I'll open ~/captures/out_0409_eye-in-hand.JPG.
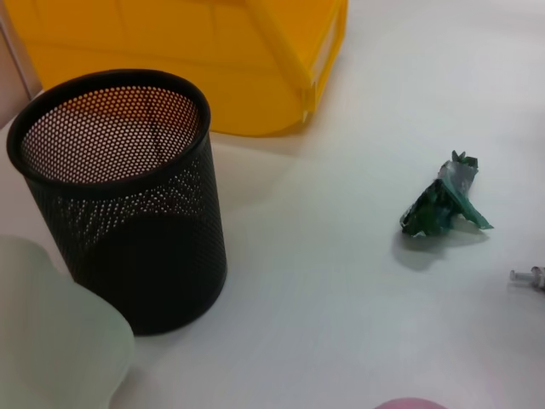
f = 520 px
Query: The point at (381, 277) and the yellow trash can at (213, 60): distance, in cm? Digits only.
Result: 16.7
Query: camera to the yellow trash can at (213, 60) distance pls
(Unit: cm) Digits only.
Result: 32.6
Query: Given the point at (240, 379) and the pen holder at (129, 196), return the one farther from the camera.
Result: point at (240, 379)
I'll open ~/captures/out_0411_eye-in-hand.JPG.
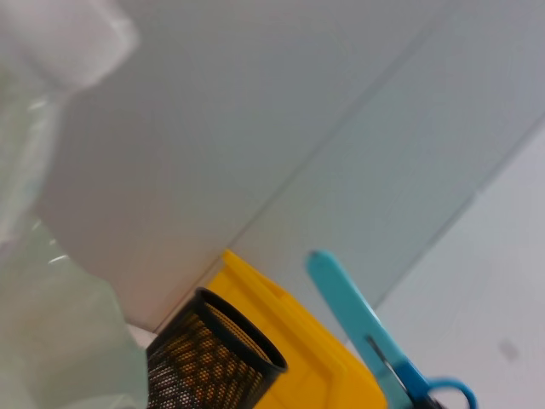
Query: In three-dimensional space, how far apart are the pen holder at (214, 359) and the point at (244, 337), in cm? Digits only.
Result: 7.4
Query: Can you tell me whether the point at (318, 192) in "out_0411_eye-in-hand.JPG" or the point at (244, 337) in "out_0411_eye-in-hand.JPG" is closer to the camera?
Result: point at (244, 337) in "out_0411_eye-in-hand.JPG"
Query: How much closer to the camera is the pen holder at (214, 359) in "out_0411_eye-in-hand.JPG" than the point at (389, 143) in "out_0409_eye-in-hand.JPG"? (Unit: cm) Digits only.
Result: 5.6
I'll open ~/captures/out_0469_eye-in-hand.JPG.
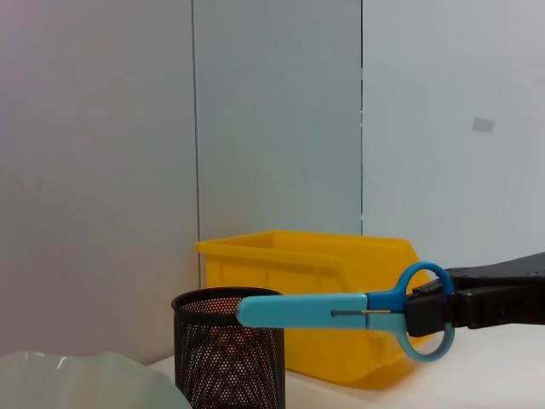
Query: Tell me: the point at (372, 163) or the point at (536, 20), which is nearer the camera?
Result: point at (536, 20)
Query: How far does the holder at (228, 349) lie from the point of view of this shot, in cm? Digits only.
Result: 33.8
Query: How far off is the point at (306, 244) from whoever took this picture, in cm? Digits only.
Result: 62.4
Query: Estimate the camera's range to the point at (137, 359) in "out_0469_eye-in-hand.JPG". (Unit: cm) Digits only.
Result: 53.1
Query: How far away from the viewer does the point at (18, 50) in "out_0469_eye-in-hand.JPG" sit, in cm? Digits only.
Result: 42.8
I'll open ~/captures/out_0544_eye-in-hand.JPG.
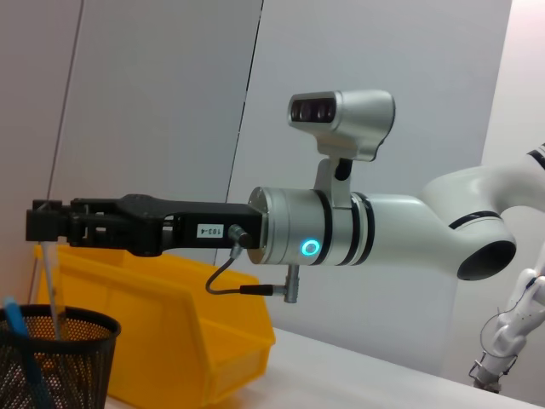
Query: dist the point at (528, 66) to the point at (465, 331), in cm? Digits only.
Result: 117.6
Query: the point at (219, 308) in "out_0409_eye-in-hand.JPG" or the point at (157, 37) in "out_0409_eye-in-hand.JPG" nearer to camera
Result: point at (219, 308) in "out_0409_eye-in-hand.JPG"
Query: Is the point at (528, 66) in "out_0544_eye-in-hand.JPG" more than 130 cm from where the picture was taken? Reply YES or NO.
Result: YES
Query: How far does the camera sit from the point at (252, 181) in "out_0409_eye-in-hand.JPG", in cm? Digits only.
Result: 34.1
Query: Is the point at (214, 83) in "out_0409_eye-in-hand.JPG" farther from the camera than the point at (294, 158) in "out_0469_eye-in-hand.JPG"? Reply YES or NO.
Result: NO
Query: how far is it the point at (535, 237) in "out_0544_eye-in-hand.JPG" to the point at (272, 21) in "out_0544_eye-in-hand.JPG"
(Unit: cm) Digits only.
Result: 179.1
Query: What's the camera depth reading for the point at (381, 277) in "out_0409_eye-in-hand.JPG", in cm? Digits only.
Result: 28.4
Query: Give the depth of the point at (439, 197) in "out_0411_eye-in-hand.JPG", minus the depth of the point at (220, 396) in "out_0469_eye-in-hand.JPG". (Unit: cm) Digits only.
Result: 46.4
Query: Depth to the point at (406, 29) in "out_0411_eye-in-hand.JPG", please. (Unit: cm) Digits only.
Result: 55.3
